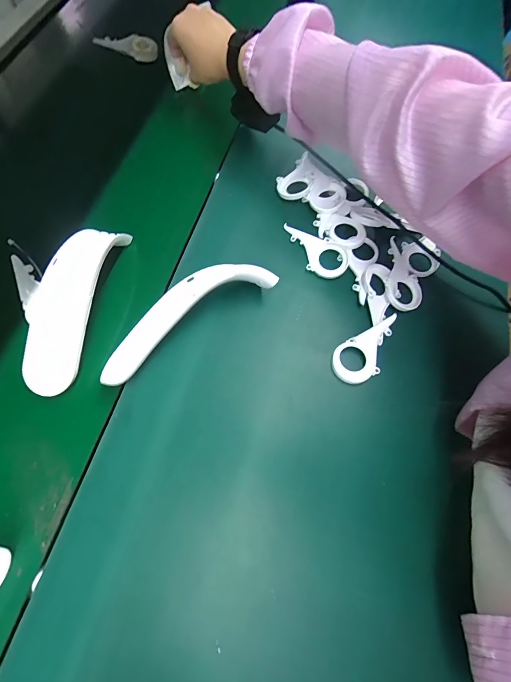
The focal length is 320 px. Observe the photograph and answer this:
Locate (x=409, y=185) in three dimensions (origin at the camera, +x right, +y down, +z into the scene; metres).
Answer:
(0.134, -0.135, 0.282)

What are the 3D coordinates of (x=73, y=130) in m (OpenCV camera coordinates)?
(-0.428, -0.495, 0.765)

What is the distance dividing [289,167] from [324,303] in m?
0.221

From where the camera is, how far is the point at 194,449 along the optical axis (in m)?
0.421

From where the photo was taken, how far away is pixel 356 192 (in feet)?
1.365

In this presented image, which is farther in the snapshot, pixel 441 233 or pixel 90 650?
pixel 90 650

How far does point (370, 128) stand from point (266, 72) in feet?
0.490

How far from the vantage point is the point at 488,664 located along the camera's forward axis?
0.207 metres

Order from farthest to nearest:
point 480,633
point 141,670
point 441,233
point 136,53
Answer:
1. point 136,53
2. point 141,670
3. point 441,233
4. point 480,633

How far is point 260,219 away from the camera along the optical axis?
16.73 inches

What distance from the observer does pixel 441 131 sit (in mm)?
255

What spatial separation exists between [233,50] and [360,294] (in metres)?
0.323

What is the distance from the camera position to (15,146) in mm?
815

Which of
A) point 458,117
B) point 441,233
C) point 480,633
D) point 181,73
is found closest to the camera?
point 480,633

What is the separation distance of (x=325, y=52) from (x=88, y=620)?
2.102ft

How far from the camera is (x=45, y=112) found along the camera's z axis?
750 millimetres

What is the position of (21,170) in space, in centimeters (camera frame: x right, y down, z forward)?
(-61.9, -45.0, 85.8)

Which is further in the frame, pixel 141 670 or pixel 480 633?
pixel 141 670

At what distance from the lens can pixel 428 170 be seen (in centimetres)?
26.8

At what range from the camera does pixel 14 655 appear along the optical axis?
1.020 ft

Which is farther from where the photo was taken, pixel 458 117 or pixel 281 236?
pixel 281 236

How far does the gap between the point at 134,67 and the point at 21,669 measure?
2.831 ft

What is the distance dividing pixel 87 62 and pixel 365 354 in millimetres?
771
